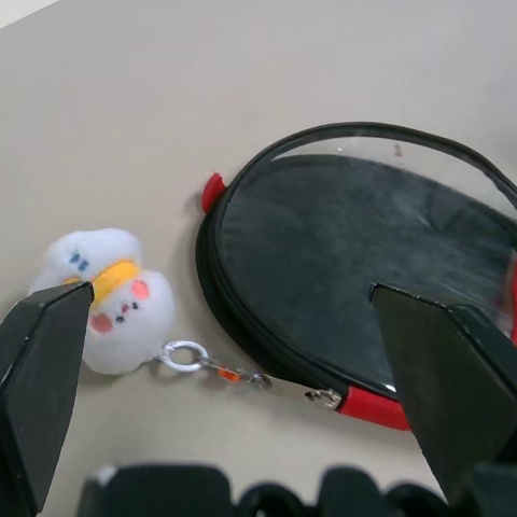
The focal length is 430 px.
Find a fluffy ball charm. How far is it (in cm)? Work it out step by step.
Position in the image: (131, 309)
Opposite edges: (62, 238), (154, 357)
Apparent size = sqrt((154 - 62)^2 + (357 - 238)^2) = 150 px
Physical size: about 6.5 cm
Depth = focal length * physical size / apparent size = 430 * 6.5 / 150 = 18.6 cm
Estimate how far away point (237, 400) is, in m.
0.19
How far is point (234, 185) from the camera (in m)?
0.25
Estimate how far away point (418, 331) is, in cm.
8.4
